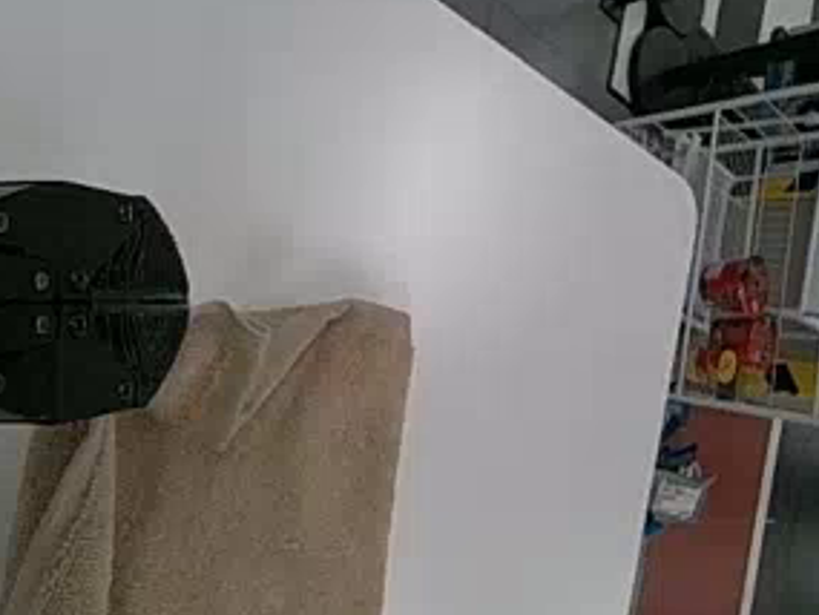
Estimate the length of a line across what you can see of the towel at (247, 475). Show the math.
Physical size ≈ 18.9 cm
Edges: (24, 475), (395, 475)
Size in the image = 395 − 24 = 371 px
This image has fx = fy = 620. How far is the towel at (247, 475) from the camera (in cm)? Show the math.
Depth = focal length × physical size ÷ size in the image = 620 × 18.9 ÷ 371 = 31.6 cm
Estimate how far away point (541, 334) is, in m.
0.443
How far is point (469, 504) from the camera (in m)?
0.408
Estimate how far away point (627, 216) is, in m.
0.498
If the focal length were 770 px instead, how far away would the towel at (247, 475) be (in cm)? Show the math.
Depth = focal length × physical size ÷ size in the image = 770 × 18.9 ÷ 371 = 39.2 cm
